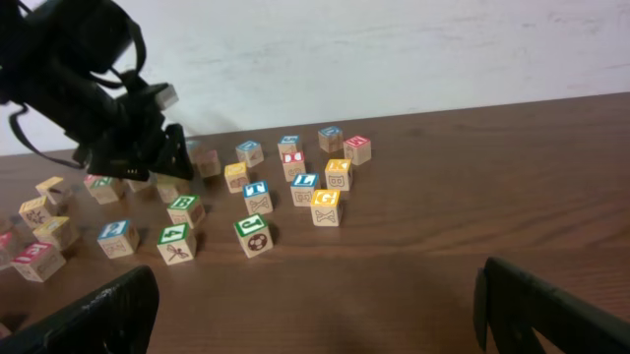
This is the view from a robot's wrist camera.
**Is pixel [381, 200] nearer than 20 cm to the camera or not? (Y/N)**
N

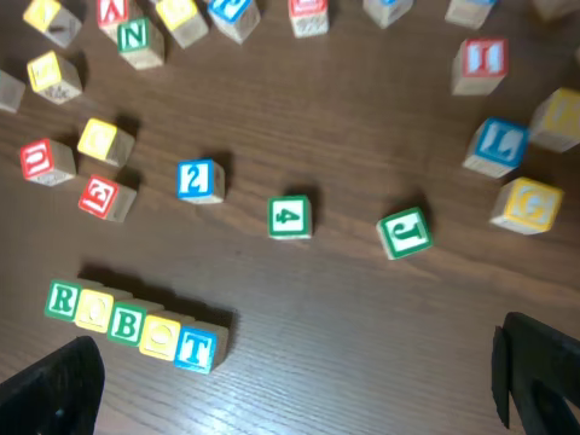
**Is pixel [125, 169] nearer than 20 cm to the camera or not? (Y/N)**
N

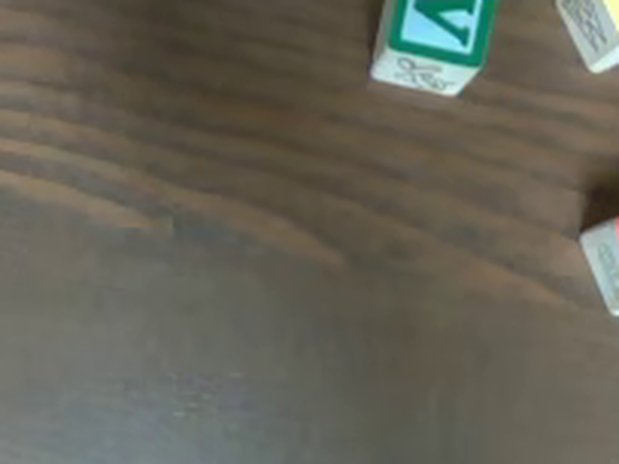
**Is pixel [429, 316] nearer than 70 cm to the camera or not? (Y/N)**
Y

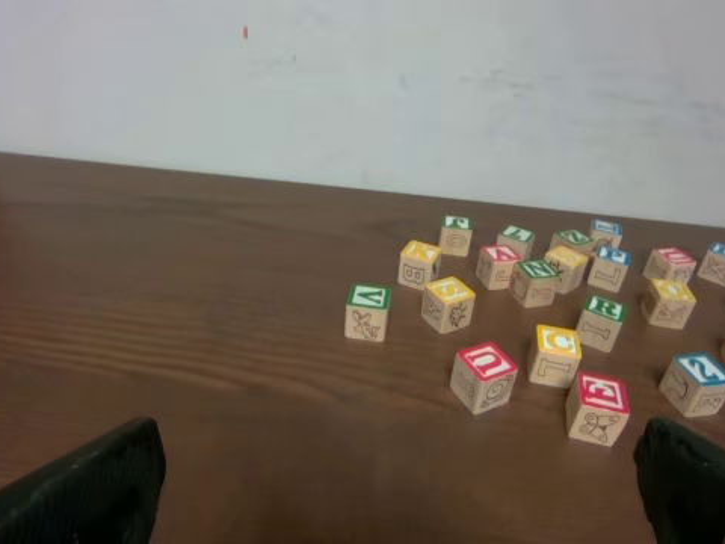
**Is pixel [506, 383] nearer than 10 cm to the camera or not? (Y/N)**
N

